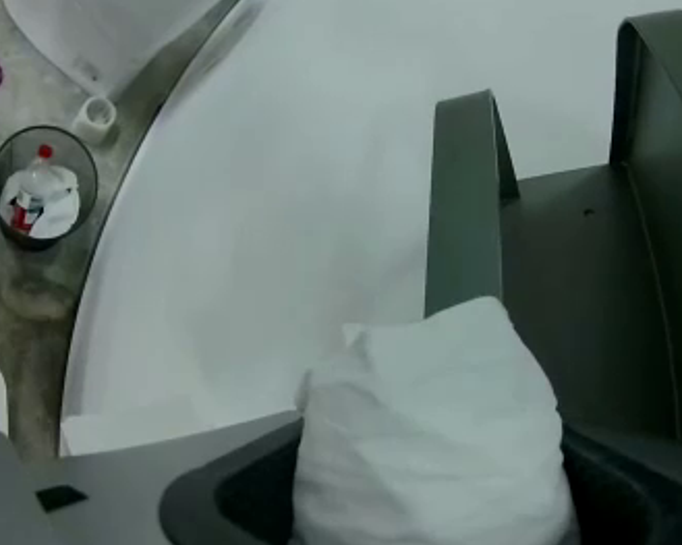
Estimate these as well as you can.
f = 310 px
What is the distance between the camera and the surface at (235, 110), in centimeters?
The distance from the camera to the surface at (235, 110) is 45 cm.
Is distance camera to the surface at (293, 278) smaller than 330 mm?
yep
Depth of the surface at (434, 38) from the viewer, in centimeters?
The camera is separated from the surface at (434, 38) by 24 cm.
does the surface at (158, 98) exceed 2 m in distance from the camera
nope
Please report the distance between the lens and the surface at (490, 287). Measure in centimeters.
The distance from the camera to the surface at (490, 287) is 9 cm.
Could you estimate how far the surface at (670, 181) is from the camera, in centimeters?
The surface at (670, 181) sits 7 cm from the camera.
